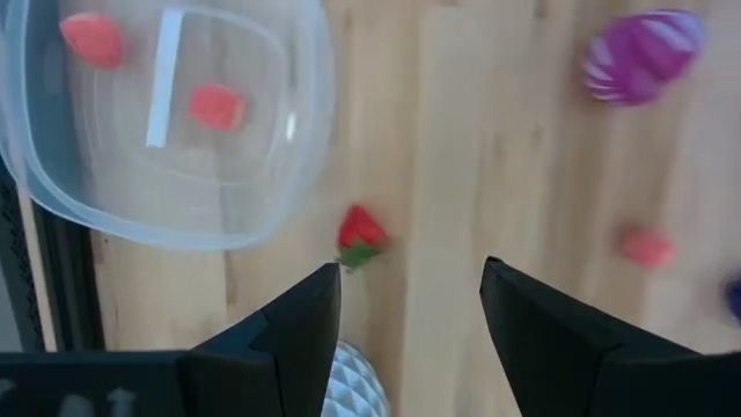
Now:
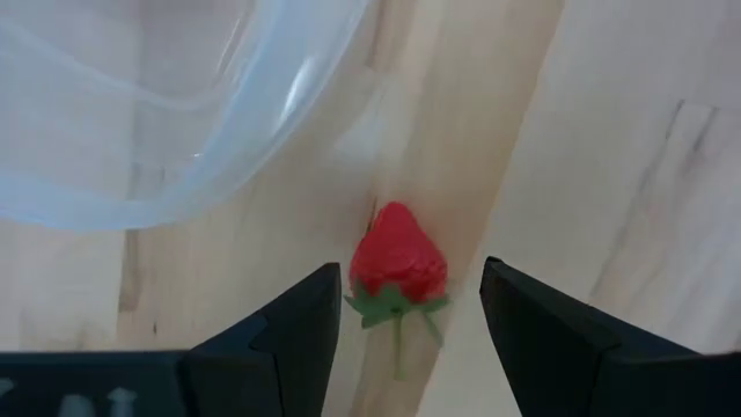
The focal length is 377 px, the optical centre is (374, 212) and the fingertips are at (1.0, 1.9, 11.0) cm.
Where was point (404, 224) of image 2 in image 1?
[360, 214]
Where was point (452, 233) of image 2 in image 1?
[385, 214]
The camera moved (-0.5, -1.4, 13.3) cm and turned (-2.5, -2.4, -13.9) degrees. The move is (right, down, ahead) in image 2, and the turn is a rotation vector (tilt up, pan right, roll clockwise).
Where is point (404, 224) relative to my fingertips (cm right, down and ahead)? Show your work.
Same point in image 1: (360, 214)
Lens distortion: small
Without the rotation = (360, 214) rotated by (2.5, 2.4, 13.9) degrees = (378, 196)
Shift in y = 196 - 224 = -28 px
Pixels from centre = 196 - 212 = -16 px
Depth = (focal length * move down - pixels from centre * move ahead) / shift = (377 * (-1.4) - (-16) * 13.3) / (-28) = (-527.8 - (-212.8)) / (-28) = -315 / (-28) = 11.2 cm
Right of the camera = (x - centre x) * depth / focal length = (404 - 374) * 11.2 / 377 = 0.9 cm
Down from the camera = (y - centre y) * depth / focal length = (224 - 212) * 11.2 / 377 = 0.4 cm
Offset = (right, down, depth) - fingertips = (0.9, 0.4, 11.2) - (1.0, 1.9, 11.0) = (-0.1, -1.5, 0.2) cm
Between the fingers? maybe
